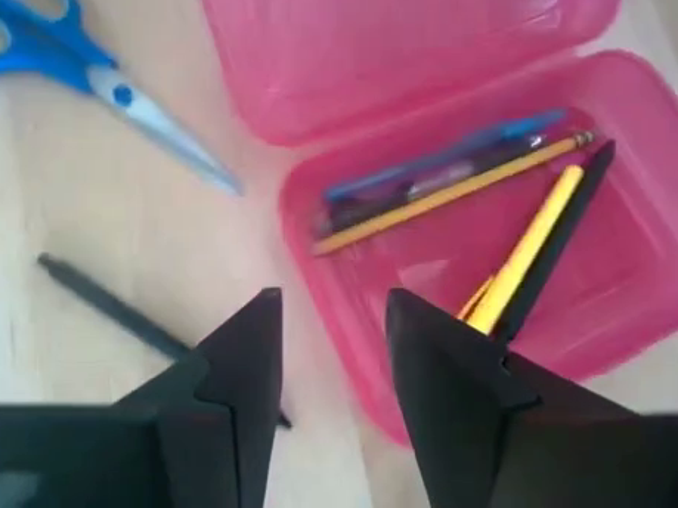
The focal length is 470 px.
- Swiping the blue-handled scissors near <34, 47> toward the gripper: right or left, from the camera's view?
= right
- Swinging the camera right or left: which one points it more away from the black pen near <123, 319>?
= right
